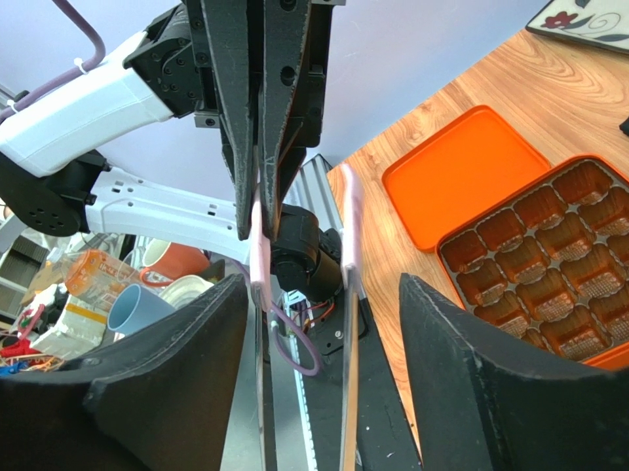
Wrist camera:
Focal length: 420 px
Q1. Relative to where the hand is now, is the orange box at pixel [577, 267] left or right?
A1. Right, no doubt.

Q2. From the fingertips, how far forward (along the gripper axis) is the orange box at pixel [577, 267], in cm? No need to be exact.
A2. Roughly 14 cm.

